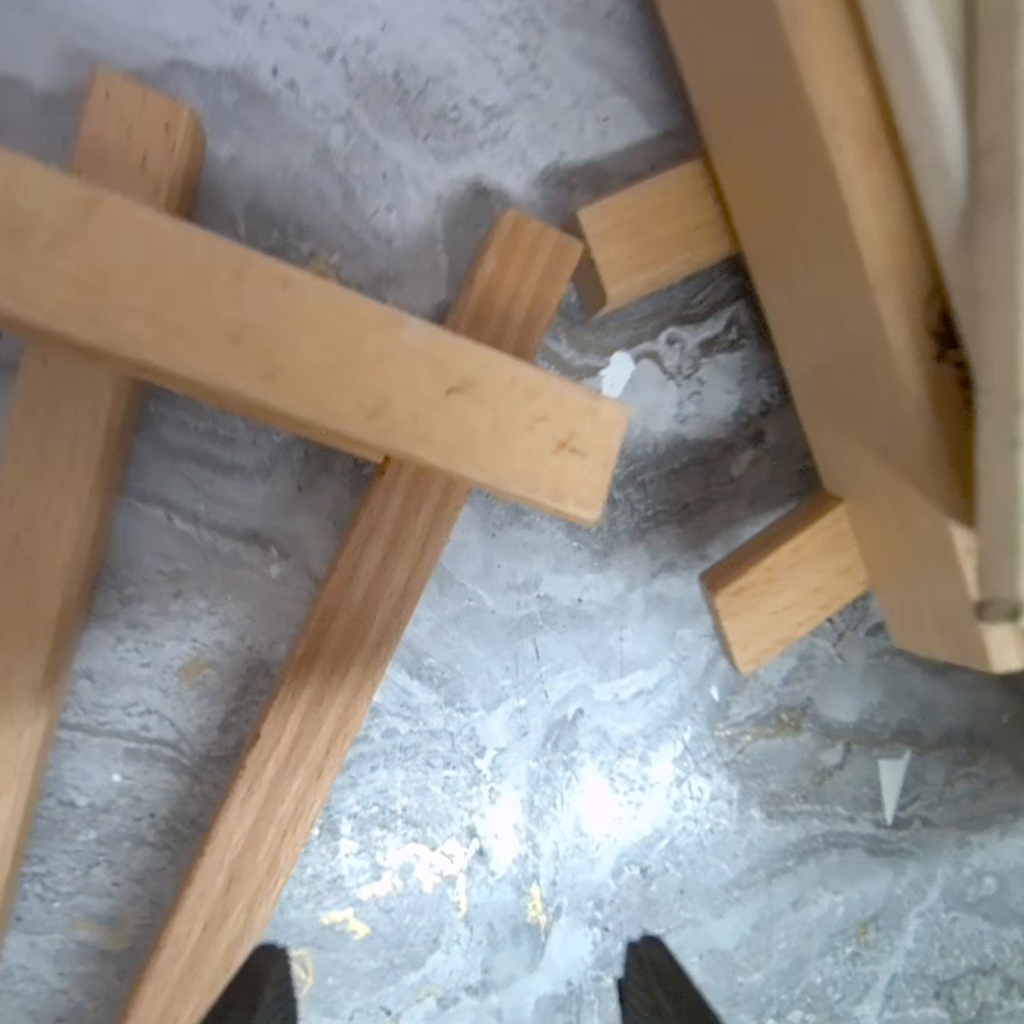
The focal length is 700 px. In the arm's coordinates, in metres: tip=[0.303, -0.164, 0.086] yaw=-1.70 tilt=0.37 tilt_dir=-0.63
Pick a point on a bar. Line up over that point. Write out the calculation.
Bar: pixel (81, 256)
Spot straight below the gripper: (403, 754)
Offset right in the image ≈ -0.048 m
Offset up in the image ≈ 0.091 m
Image right, in the arm's axes = (cos(yaw), sin(yaw)) = (cos(-1.70), sin(-1.70)) = (-0.129, -0.992)
Image up, in the arm's axes = (-sin(yaw), cos(yaw)) = (0.992, -0.129)
Move = offset right * image right + offset up * image up = -0.048 * (-0.129, -0.992) + 0.091 * (0.992, -0.129) = (0.096, 0.036) m
Target = tip + move = (0.303, -0.164) + (0.096, 0.036) = (0.399, -0.128) m
Distance to move = sqrt(0.096^2 + 0.036^2) = 0.103 m
Lined up already (within 0.02 m)? 0.103 >= 0.02, so no
